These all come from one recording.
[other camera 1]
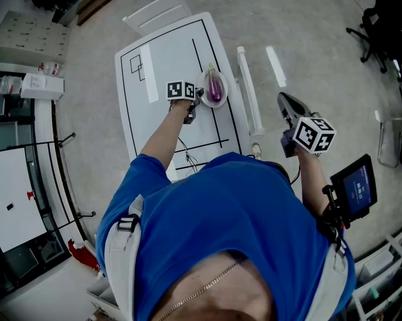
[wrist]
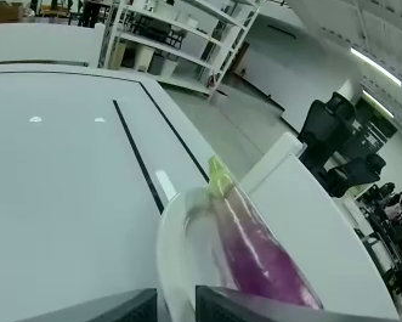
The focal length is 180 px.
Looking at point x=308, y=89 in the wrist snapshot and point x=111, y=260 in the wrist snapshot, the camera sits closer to point x=111, y=260 in the wrist snapshot.
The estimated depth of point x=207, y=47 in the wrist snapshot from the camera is 4.3 m.
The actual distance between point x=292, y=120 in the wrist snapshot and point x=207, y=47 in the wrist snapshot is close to 2.9 m.
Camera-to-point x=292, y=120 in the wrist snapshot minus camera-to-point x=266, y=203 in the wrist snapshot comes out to 4.9 m.
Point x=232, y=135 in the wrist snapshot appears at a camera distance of 2.5 m.
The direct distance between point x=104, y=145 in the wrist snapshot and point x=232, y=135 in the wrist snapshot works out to 2.4 m.
